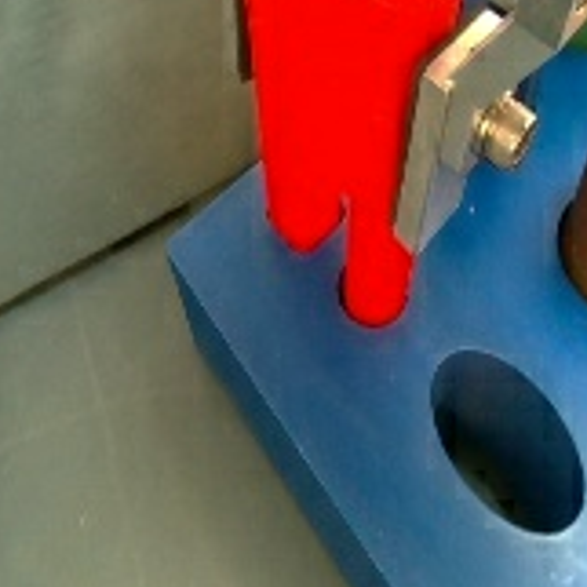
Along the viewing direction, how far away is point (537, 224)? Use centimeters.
Approximately 18.5 cm.
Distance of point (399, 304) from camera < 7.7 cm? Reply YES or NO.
NO
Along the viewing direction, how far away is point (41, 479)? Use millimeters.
Close to 216 mm.
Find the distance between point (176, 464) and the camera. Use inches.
Somewhere near 8.5 in.
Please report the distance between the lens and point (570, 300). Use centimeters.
About 17.3 cm from the camera.
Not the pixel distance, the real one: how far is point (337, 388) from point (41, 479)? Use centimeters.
That's roughly 12.1 cm.
